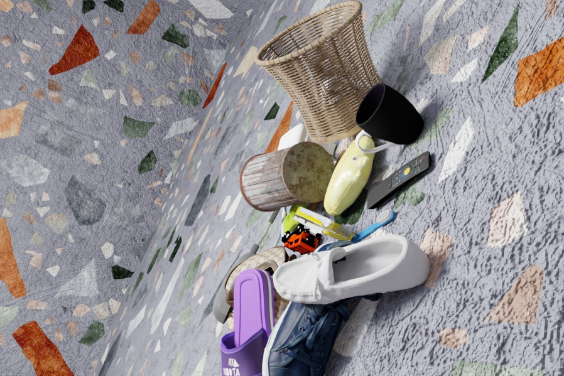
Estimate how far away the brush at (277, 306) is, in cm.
117.4
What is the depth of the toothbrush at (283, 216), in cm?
136.6
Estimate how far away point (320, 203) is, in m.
1.205
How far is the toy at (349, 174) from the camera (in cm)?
110.2
